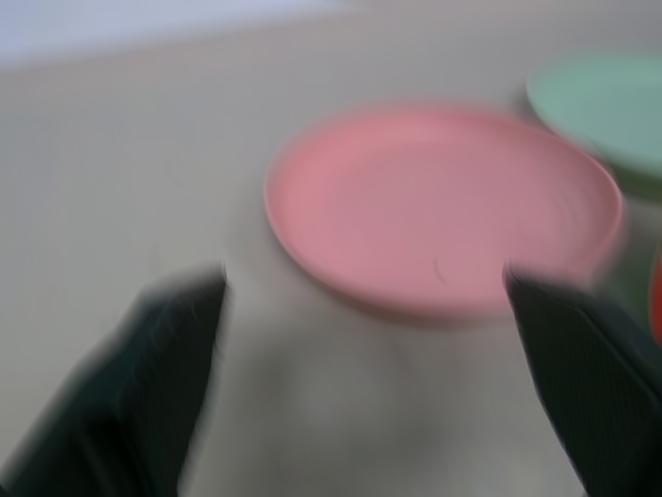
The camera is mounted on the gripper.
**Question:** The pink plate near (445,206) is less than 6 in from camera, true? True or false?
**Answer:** false

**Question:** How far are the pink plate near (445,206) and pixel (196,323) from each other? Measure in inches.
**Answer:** about 7.6 in

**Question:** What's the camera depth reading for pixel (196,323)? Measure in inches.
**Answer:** about 3.2 in

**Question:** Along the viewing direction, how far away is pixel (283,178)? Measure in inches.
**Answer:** about 10.2 in

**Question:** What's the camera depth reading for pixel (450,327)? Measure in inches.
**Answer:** about 7.3 in

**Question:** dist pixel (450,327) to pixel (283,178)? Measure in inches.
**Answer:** about 5.4 in

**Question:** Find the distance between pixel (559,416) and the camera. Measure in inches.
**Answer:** about 3.2 in

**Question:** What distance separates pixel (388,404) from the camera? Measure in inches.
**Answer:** about 6.3 in

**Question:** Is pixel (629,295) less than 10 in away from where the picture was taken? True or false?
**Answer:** true

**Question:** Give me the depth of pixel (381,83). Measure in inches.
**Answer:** about 15.0 in

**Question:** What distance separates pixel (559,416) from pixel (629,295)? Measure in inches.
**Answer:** about 5.4 in

